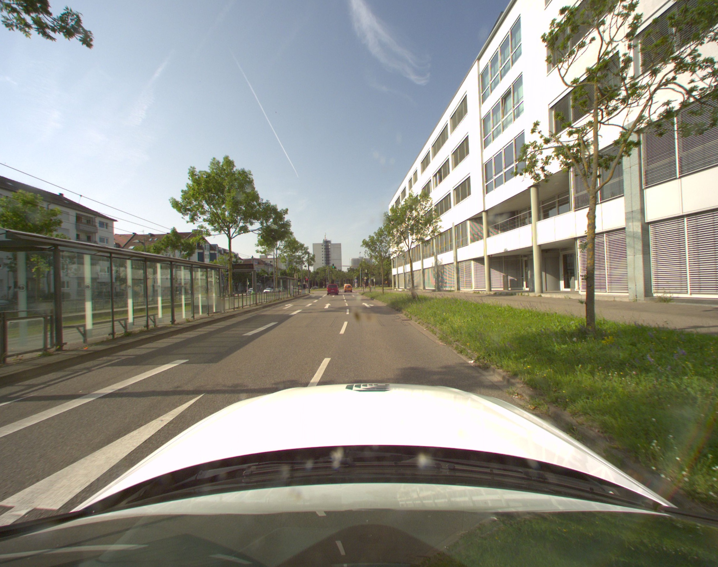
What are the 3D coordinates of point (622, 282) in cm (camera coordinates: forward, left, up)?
(1112, -1072, -1)

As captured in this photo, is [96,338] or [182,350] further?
[96,338]

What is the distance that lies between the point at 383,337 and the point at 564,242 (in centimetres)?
1385

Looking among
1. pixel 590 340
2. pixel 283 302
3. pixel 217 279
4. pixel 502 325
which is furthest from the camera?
pixel 283 302

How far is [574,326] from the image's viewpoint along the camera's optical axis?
18.6ft

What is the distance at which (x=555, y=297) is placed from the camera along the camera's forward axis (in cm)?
1384

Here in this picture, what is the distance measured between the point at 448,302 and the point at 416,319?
2880 mm

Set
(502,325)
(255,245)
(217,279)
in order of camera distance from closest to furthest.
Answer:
(502,325)
(217,279)
(255,245)

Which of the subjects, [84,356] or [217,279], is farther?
[217,279]

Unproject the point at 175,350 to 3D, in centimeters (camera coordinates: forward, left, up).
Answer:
(647, 454, -163)

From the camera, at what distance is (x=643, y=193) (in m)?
10.1

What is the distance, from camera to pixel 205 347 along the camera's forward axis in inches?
266

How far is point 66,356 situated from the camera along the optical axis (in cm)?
555

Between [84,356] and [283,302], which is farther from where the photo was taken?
[283,302]

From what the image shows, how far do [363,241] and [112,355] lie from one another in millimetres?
25533

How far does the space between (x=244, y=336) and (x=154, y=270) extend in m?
42.0

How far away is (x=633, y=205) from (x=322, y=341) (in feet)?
41.9

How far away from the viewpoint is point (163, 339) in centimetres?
797

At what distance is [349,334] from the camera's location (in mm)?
8406

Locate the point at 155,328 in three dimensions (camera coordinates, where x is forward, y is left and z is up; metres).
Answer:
(9.04, 7.01, -1.56)

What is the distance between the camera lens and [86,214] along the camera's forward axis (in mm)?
44709

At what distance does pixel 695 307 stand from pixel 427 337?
25.4 ft

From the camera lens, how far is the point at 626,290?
11028 mm
